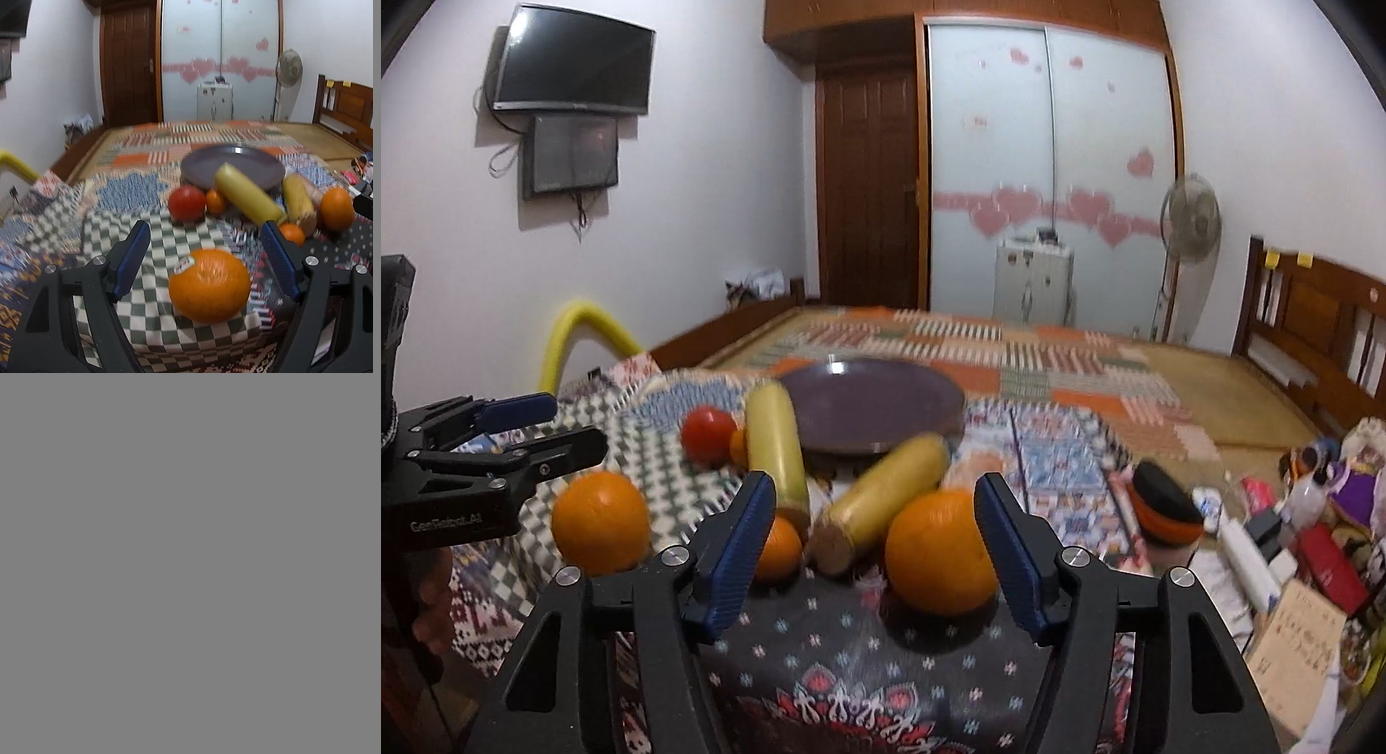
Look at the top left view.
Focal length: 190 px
Query: Determine the physical width of the red tomato @ 186,202. (in cm)
Result: Around 4.9 cm
Query: Planning a pinch grasp: is the small tangerine @ 216,201 narrower than the 1 cm finger gap?
Result: No
Query: What depth does the camera see the red tomato @ 186,202 at, in cm?
Result: Around 22.9 cm
